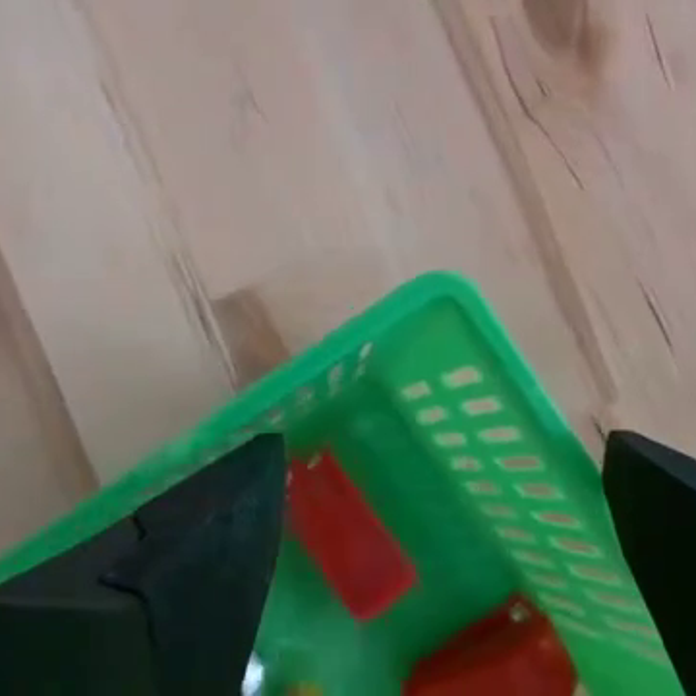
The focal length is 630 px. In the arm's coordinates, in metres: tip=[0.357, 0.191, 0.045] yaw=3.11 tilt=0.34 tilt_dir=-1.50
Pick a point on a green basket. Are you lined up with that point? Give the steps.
Green basket: pixel (412, 393)
Spot straight below the gripper: (451, 426)
Error right in the picture ≈ -0.009 m
Error up in the picture ≈ 0.008 m
Picture right, in the arm's axes = (cos(yaw), sin(yaw)) = (cos(3.11), sin(3.11)) = (-1.000, 0.032)
Picture up, in the arm's axes = (-sin(yaw), cos(yaw)) = (-0.032, -1.000)
Move = error right · picture right + error up · picture up = -0.009 · (-1.000, 0.032) + 0.008 · (-0.032, -1.000) = (0.009, -0.008) m
Target = tip + move = (0.357, 0.191) + (0.009, -0.008) = (0.366, 0.183) m
Distance to move = √(0.009² + (-0.008)²) = 0.012 m
Lined up (within 0.02 m)? 0.012 < 0.02, so yes
